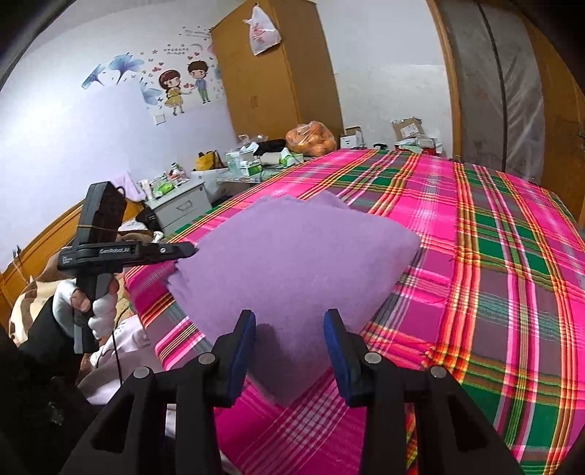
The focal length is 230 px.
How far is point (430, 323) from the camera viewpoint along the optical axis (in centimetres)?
14.4

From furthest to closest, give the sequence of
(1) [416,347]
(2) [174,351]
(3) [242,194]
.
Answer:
(3) [242,194]
(2) [174,351]
(1) [416,347]

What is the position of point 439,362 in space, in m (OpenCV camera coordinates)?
(0.103, 0.072, 0.117)

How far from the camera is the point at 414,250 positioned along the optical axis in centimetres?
19.0

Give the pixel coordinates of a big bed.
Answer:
(494, 262)

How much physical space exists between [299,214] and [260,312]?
131mm

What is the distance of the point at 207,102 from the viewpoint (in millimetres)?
1539

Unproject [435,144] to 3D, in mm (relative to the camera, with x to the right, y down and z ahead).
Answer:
(956, -739, 1117)

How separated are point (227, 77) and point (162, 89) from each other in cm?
58.1

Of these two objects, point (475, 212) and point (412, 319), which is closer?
point (412, 319)

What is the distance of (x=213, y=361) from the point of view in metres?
0.07

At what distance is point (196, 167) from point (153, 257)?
64.57 inches

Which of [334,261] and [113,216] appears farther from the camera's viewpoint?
[113,216]

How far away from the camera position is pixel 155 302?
23.4cm

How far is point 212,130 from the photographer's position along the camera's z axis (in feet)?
5.53

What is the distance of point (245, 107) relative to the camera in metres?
1.55

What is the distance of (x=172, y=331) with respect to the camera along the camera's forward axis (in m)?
0.19

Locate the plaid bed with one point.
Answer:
(494, 292)

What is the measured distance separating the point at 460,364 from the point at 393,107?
1.81 meters
